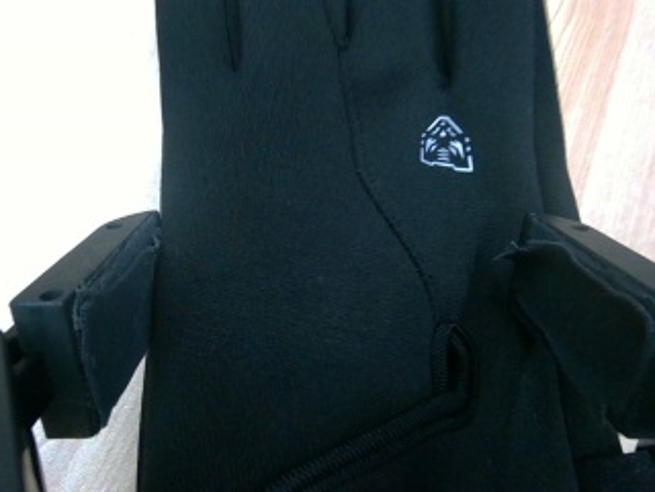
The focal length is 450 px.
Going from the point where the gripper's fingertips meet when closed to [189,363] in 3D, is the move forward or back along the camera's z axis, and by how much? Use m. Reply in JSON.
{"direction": "back", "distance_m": 0.020}

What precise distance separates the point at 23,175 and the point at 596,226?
0.533 feet

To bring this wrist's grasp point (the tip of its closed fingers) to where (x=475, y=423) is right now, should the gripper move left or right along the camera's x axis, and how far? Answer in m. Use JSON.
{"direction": "right", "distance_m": 0.027}

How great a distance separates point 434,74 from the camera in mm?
125

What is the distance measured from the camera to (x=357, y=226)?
0.343ft

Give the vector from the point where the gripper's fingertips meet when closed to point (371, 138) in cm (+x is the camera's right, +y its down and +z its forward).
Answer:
(0.6, -2.9, 0.1)

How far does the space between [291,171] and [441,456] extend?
71 mm

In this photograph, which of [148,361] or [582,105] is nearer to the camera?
[148,361]

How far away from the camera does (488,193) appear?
0.373 ft

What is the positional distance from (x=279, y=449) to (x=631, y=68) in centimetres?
16.5

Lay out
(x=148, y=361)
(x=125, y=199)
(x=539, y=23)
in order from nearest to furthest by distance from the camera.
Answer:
(x=148, y=361), (x=125, y=199), (x=539, y=23)

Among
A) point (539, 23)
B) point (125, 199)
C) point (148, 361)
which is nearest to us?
point (148, 361)

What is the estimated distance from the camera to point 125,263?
3.20 inches

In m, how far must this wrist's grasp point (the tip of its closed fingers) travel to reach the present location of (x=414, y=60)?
0.058

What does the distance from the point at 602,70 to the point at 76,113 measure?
0.167m

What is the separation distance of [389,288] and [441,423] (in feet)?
0.101

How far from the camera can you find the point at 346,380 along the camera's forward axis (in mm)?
95

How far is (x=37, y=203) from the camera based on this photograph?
0.112 m

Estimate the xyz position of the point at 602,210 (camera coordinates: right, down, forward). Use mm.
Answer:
(83, -11, 137)

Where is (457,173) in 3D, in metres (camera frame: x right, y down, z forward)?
(0.033, -0.019, 0.114)

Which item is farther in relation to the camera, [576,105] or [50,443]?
[576,105]

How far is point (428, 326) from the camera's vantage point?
0.331 ft

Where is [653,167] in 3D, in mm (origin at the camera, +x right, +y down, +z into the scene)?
(103, -25, 144)

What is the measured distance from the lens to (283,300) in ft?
0.319

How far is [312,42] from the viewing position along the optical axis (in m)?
0.119

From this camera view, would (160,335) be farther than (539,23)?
No
